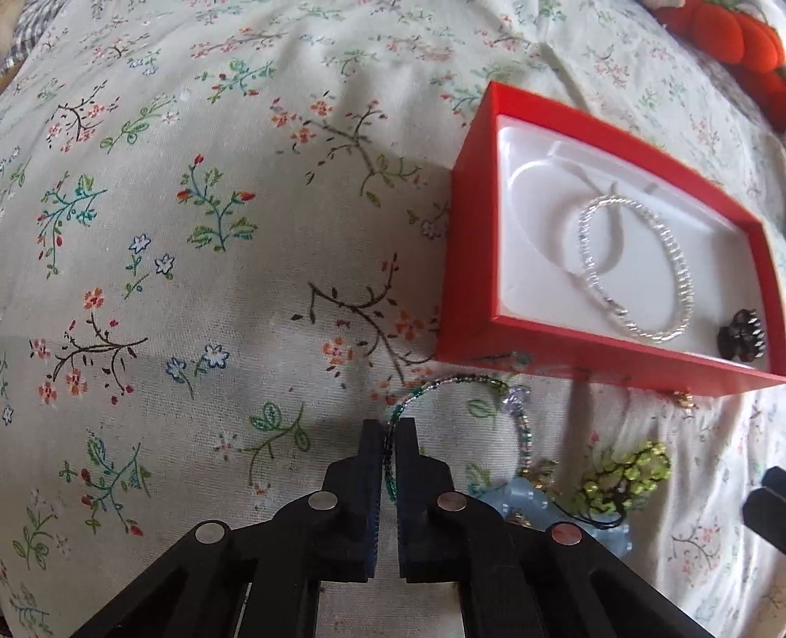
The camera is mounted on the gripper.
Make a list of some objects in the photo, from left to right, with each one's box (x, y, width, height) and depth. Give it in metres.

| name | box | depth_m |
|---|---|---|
| green beaded jewelry | [384, 373, 149, 129] | 0.136 |
| red box | [436, 82, 350, 314] | 0.093 |
| green beaded jewelry | [557, 441, 115, 88] | 0.124 |
| silver beaded bracelet | [578, 195, 116, 148] | 0.122 |

